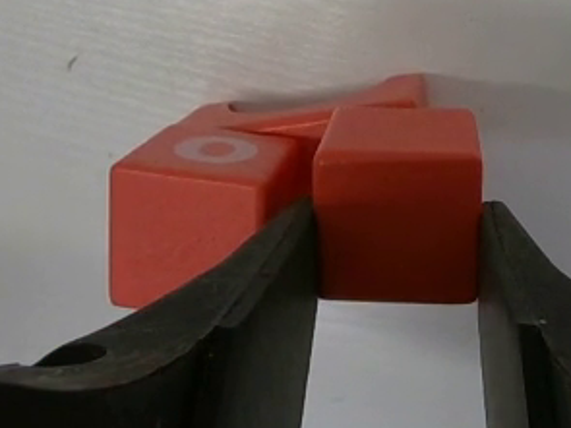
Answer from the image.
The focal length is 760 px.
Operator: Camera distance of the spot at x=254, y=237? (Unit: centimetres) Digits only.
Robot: 12.3
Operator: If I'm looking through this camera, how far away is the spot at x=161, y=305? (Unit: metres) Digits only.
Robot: 0.098
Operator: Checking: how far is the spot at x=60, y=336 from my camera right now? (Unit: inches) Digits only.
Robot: 9.3
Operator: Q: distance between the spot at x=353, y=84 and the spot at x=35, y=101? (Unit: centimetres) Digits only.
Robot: 8.4
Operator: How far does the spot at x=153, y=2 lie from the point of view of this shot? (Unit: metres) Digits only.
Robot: 0.193
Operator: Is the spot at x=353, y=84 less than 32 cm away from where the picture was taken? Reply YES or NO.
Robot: YES
